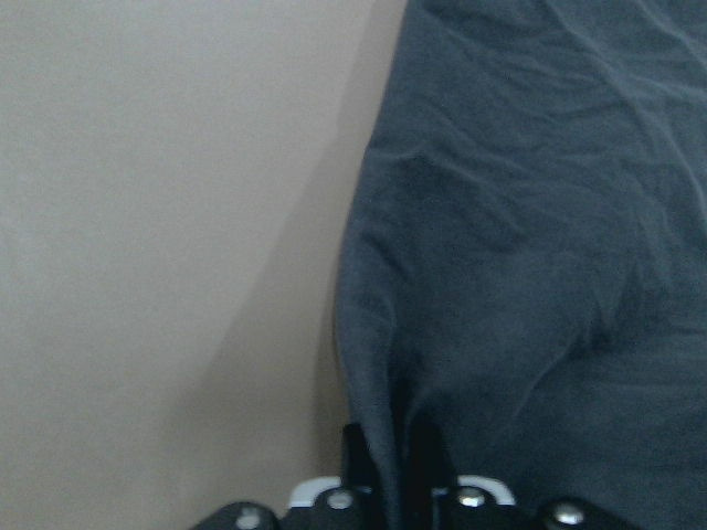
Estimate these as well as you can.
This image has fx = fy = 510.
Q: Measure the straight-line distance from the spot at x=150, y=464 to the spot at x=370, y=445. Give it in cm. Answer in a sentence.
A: The actual distance between the spot at x=150, y=464 and the spot at x=370, y=445 is close to 5.9 cm.
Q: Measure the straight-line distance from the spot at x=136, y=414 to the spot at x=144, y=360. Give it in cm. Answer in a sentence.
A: The actual distance between the spot at x=136, y=414 and the spot at x=144, y=360 is close to 1.4 cm.
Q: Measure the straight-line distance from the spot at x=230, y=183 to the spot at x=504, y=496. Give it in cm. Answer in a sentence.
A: The actual distance between the spot at x=230, y=183 and the spot at x=504, y=496 is close to 11.3 cm.
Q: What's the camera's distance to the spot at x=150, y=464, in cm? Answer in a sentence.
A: The z-distance from the camera to the spot at x=150, y=464 is 13.7 cm.
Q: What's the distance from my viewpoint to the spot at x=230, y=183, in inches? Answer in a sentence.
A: The spot at x=230, y=183 lies at roughly 6.2 in from the camera.
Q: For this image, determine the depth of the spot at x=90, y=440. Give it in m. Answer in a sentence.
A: The estimated depth of the spot at x=90, y=440 from the camera is 0.132 m.
